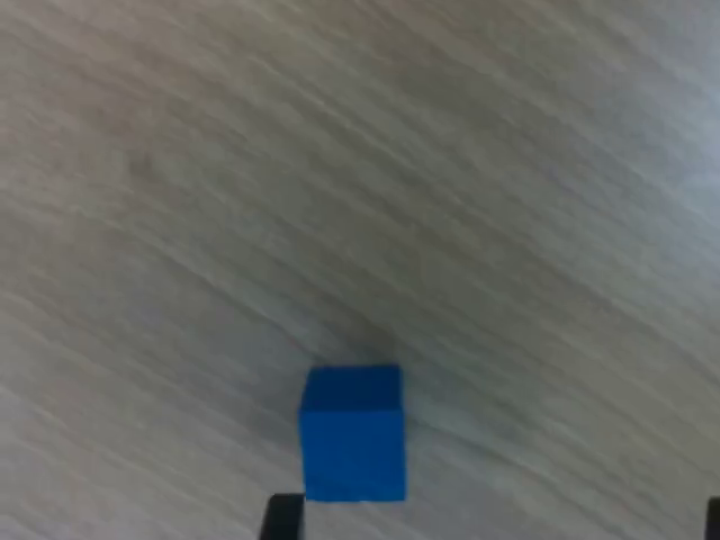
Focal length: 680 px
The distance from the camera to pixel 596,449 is 0.194 metres.
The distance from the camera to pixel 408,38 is 0.163 metres.
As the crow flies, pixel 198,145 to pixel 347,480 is 0.090 metres.
